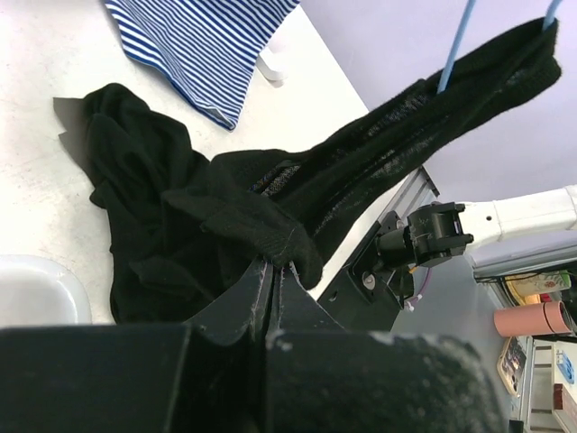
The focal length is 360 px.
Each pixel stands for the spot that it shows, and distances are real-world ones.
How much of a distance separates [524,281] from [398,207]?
0.468 meters

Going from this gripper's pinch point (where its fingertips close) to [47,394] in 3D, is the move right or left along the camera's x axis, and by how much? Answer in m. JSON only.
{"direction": "left", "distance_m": 0.016}

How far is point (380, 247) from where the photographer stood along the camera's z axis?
59.6cm

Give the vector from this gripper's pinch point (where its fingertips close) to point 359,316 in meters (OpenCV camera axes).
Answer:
(0.114, 0.126, 0.381)

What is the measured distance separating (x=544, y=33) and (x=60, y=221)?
15.02 inches

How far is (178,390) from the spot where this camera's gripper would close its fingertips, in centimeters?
11.4

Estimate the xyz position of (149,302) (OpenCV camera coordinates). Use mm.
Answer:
(-121, 72, 311)

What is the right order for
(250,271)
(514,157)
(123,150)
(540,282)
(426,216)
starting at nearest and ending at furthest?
(250,271) → (123,150) → (426,216) → (514,157) → (540,282)

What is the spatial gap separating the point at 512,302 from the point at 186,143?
92.1 cm

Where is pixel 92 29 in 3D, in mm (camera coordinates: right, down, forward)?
(-225, -221, 405)

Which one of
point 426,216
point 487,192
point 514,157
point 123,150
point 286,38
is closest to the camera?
point 123,150

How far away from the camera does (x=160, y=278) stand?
0.961ft

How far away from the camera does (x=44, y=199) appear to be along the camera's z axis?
32.0 centimetres

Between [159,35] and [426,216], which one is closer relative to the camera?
[159,35]

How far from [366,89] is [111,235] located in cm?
65.9

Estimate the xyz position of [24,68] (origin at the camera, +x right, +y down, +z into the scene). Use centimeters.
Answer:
(-25.8, -15.0, 34.5)

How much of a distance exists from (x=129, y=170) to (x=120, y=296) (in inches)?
4.51

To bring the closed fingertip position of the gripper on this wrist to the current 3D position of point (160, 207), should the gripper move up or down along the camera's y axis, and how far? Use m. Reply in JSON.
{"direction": "up", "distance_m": 0.029}

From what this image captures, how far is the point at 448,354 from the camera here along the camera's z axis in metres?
0.032

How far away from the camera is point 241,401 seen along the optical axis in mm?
63

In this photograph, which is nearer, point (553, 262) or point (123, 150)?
point (123, 150)

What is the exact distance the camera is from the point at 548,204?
0.461 meters

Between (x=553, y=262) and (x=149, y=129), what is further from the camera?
(x=553, y=262)

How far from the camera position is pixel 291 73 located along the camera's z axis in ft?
2.050

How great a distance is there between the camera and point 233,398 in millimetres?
59

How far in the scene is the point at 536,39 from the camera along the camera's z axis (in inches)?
7.18

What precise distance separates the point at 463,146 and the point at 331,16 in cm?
39.6
